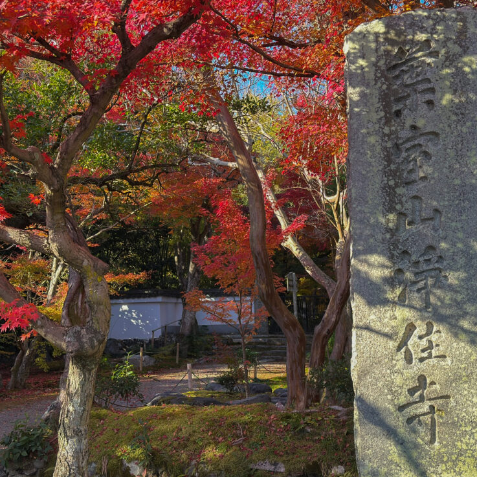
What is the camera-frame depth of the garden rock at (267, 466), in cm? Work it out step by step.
Edges: (250, 464), (285, 469)
Real size across the view ≈ 30.4 cm
Apparent size = sqrt((285 - 250)^2 + (469 - 464)^2) = 35 px
Focal length ≈ 590 px
Distance from the camera = focal length * real size / apparent size = 590 * 30.4 / 35 = 512.5 cm
